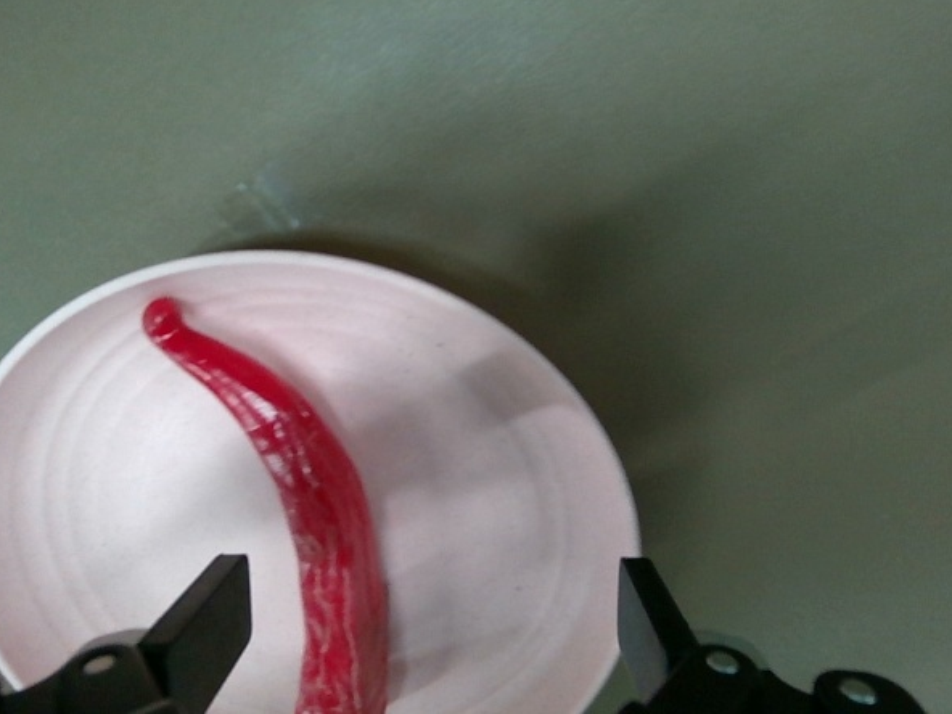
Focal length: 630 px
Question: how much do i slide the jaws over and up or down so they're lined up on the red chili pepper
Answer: Move the gripper 3.4 cm left and 2.2 cm up.

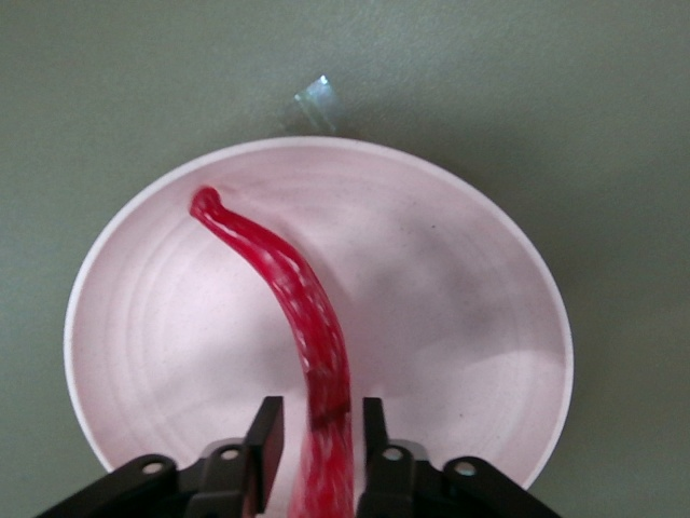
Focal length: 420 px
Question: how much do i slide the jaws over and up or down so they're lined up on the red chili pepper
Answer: Move the gripper 0.1 cm left and 3.3 cm down.

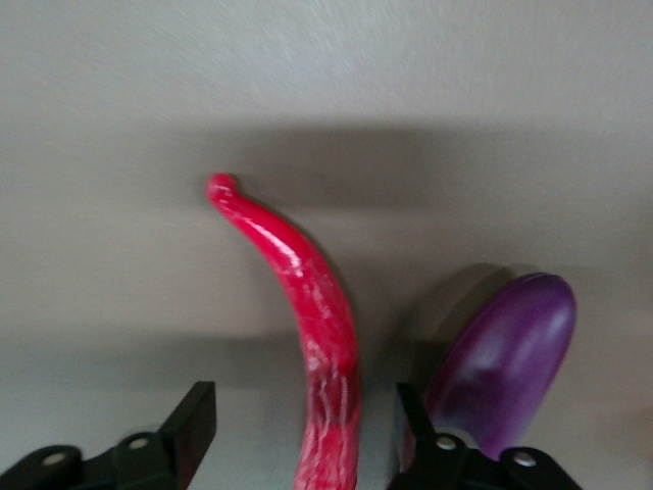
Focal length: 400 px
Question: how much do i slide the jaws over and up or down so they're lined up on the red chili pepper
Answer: Move the gripper 1.0 cm right and 2.8 cm up.

